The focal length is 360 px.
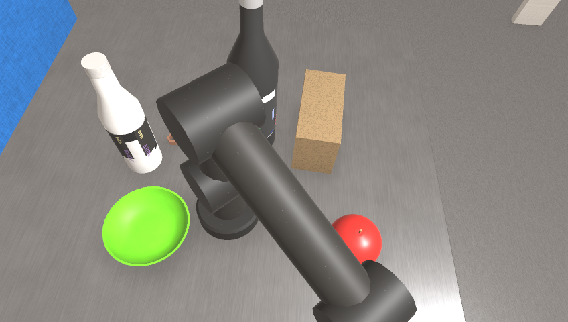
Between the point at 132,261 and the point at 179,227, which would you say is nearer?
the point at 132,261

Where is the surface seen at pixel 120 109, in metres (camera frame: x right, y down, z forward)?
(-0.227, -0.072, 0.499)

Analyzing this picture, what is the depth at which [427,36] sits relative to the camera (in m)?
1.94

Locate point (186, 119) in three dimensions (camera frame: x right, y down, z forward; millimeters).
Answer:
(-90, -38, 330)

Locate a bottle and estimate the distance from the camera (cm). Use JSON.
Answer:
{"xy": [122, 117], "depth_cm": 50.6}

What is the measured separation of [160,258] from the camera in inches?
20.85

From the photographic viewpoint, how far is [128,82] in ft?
2.41

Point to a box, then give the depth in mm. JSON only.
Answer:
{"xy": [319, 122], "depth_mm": 582}

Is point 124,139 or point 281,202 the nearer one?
point 281,202

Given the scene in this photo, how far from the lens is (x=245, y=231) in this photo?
562 mm

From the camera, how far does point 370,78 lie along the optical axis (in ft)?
2.55

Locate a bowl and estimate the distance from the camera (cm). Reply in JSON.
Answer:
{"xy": [146, 226], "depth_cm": 57.3}

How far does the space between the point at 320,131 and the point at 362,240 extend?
181 mm

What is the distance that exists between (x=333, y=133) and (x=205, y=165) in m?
0.23

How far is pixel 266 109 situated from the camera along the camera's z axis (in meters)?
0.57

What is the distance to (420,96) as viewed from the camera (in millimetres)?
758

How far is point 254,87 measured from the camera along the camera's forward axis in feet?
1.17

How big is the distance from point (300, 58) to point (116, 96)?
0.43 m

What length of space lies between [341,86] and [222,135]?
33.6 cm

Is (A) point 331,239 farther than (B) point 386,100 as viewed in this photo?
No
